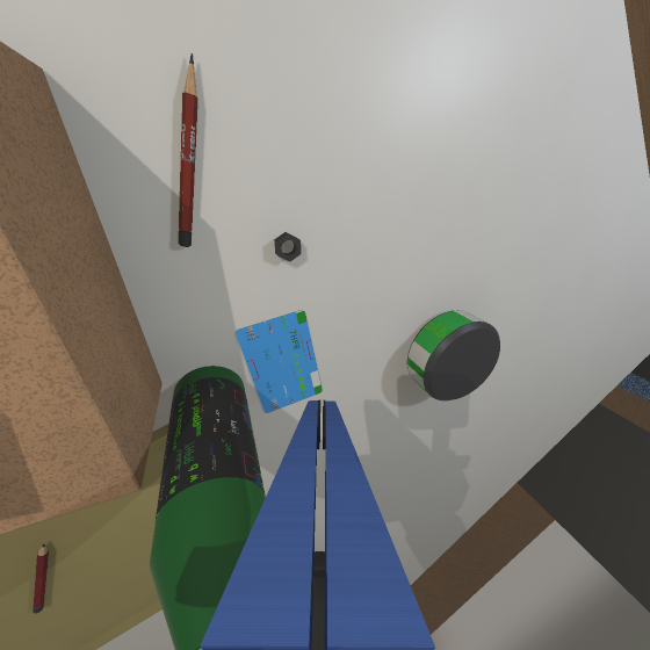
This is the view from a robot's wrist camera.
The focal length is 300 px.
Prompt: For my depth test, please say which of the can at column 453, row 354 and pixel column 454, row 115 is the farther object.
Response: can at column 453, row 354

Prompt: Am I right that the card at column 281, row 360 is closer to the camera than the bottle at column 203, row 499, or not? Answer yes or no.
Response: No

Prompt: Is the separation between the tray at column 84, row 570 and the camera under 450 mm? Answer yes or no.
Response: Yes

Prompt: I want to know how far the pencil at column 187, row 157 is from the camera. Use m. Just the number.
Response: 0.157

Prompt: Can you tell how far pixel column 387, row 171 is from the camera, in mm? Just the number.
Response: 204

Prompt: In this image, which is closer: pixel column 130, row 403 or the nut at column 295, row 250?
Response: pixel column 130, row 403

